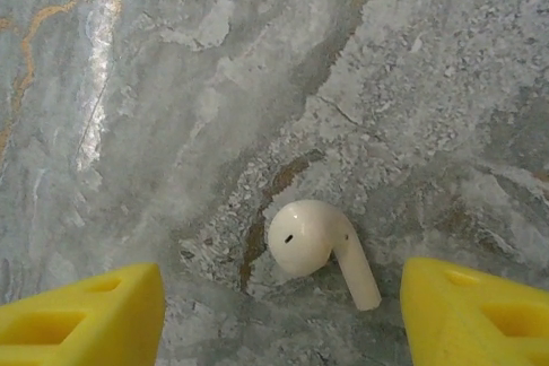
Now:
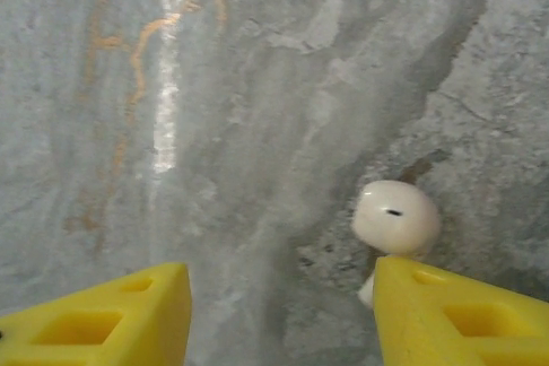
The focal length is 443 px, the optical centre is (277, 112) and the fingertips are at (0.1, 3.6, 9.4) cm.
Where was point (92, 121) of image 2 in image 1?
out of view
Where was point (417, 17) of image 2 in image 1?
[301, 24]
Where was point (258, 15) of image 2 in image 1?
[152, 9]
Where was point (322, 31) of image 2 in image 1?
[213, 30]
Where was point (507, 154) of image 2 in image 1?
[375, 156]
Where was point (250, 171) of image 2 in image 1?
[136, 163]
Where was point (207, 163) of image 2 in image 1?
[94, 153]
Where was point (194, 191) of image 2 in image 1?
[80, 181]
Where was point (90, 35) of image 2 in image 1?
out of view
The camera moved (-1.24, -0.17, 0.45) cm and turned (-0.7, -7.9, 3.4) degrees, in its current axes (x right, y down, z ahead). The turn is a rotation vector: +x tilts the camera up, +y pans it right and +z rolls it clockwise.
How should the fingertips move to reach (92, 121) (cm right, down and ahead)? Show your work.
Match in image 1: out of view, so can't triangulate
Estimated depth ≈ 12.3 cm
Right of the camera = (x - centre x) × depth / focal length = (92 - 277) × 12.3 / 443 = -5.1 cm
Down from the camera = (y - centre y) × depth / focal length = (121 - 112) × 12.3 / 443 = 0.2 cm
Offset = (right, down, depth) - fingertips = (-5.1, 0.2, 12.3) - (0.1, 3.6, 9.4) = (-5.2, -3.4, 2.9) cm
Between the fingers? no
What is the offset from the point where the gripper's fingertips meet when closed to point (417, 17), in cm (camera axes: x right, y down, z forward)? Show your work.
Match in image 1: (301, 24)
Lens distortion: small
Corrected for the turn = (301, 24) rotated by (0.7, 7.9, -3.4) degrees = (358, 14)
Disparity in x = 358 - 417 = -59 px
Pixels from centre = 358 - 277 = 81 px
Depth = (focal length × move right - pixels from centre × move ahead) / disparity = (443 × (-1.24) - 81 × 0.45) / (-59) = (-549.32 - 36.45) / (-59) = -585.77 / (-59) = 9.9 cm
Right of the camera = (x - centre x) × depth / focal length = (417 - 277) × 9.9 / 443 = 3.1 cm
Down from the camera = (y - centre y) × depth / focal length = (17 - 112) × 9.9 / 443 = -2.1 cm
Offset = (right, down, depth) - fingertips = (3.1, -2.1, 9.9) - (0.1, 3.6, 9.4) = (3.0, -5.7, 0.5) cm
Between the fingers? no
